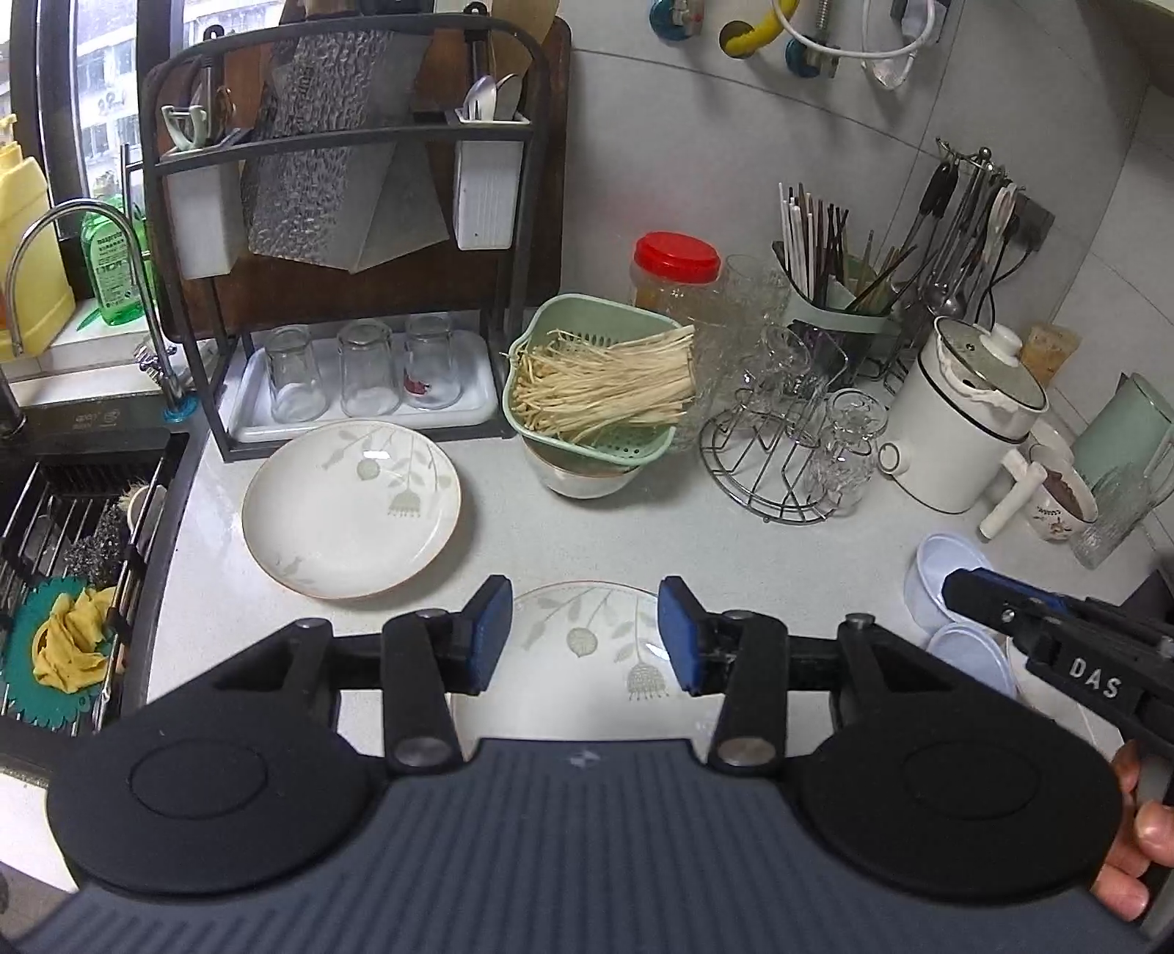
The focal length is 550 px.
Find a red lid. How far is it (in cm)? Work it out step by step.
Pixel: (674, 256)
Opposite edges: (635, 246), (720, 268)
Span in pixels = sqrt((720 - 635)**2 + (268 - 246)**2) = 88 px
True span ~ 9.1 cm
Distance = focal length * true span / span in pixels = 550 * 9.1 / 88 = 56.9 cm
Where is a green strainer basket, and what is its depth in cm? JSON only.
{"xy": [605, 323], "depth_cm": 46.2}
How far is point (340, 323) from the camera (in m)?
0.49
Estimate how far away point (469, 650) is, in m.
0.10
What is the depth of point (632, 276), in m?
0.56
